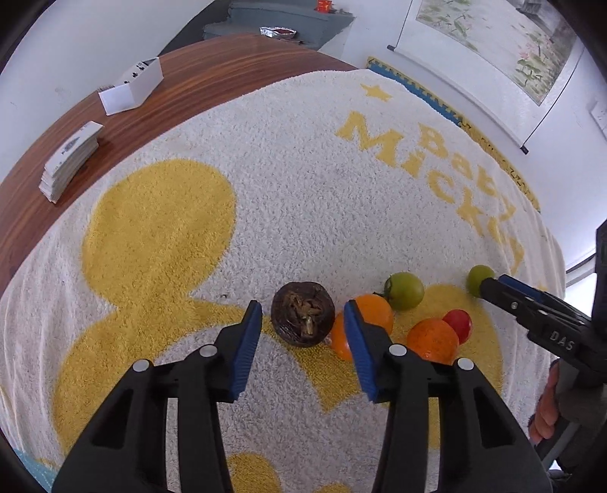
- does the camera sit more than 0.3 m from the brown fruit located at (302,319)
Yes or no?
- no
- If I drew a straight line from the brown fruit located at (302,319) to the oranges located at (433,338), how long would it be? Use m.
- approx. 0.082 m
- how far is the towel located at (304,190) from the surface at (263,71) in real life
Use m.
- approx. 0.271 m
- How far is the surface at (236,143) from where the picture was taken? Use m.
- approx. 0.206 m
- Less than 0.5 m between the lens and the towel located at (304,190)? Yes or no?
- yes
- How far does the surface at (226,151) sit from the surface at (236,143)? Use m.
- approx. 0.014 m
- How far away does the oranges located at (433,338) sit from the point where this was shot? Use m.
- approx. 0.120 m
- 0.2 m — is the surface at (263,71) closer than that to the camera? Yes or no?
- no
